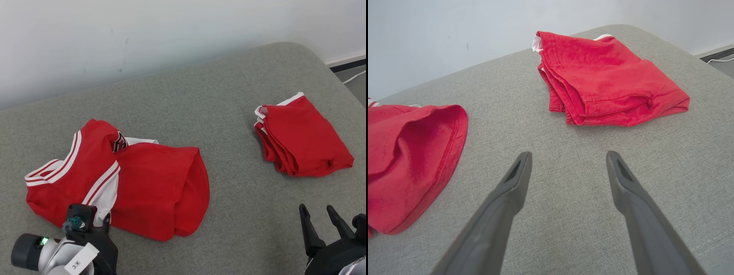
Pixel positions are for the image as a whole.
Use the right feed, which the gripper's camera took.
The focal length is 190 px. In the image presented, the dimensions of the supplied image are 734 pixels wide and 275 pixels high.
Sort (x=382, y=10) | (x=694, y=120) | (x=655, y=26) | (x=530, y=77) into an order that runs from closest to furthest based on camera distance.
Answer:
(x=694, y=120) < (x=530, y=77) < (x=382, y=10) < (x=655, y=26)

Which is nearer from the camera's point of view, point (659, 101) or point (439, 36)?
point (659, 101)

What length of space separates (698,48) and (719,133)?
80.7 centimetres

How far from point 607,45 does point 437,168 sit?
0.272 m

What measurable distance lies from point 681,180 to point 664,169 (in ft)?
0.063

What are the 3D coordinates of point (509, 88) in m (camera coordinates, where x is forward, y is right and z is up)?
(0.316, -0.066, 0.079)

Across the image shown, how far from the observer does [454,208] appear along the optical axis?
0.205m

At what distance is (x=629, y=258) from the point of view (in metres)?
0.159

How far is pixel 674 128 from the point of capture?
0.211 meters

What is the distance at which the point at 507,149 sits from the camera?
23.6 centimetres

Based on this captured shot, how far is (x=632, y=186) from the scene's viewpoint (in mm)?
80

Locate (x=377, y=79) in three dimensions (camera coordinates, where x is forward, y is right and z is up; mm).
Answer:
(564, -482, 161)

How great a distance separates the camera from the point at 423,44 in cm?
53.2

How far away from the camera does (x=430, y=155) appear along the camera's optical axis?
0.242m

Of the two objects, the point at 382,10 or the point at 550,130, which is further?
the point at 382,10

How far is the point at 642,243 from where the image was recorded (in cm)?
6.0

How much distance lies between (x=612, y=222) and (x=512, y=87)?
24.9 centimetres

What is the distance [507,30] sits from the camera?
550mm

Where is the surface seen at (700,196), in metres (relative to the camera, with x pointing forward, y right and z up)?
(0.164, 0.144, -0.057)

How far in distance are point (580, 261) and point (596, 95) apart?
0.532 feet

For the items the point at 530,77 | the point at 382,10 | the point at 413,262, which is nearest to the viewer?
the point at 413,262

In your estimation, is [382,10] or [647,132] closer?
[647,132]

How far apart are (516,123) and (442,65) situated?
0.459 meters
